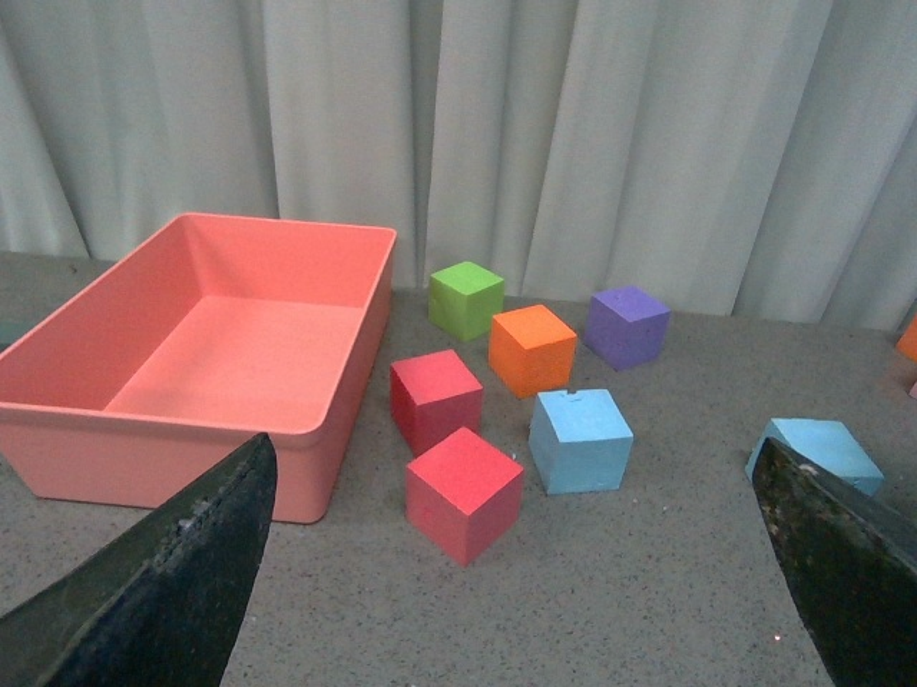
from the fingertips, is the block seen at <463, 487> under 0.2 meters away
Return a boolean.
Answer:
false
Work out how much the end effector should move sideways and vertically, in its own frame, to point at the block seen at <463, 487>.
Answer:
left 0.006 meters, then down 0.204 meters
